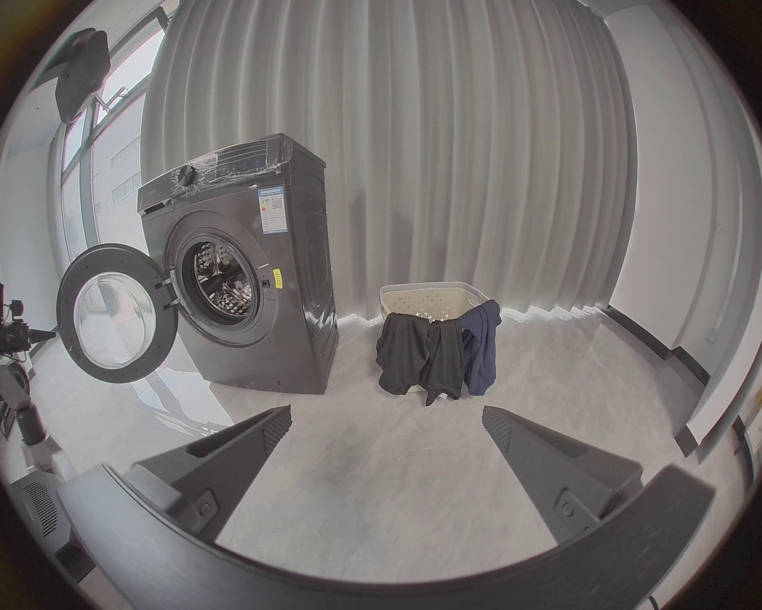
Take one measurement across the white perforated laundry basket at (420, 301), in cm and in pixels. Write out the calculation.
Physical span ~ 41.4 cm
Endpoints: (380, 304), (488, 298)
Span in the image = sqrt((488 - 380)**2 + (304 - 298)**2) = 108 px
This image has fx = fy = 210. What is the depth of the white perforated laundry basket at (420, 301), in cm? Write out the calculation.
Depth = focal length * physical span / span in the image = 210 * 41.4 / 108 = 80.5 cm
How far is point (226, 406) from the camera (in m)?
0.657
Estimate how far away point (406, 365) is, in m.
0.615
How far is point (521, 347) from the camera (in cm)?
98.0
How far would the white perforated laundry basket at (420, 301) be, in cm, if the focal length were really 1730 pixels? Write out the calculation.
Depth = focal length * physical span / span in the image = 1730 * 41.4 / 108 = 663.2 cm
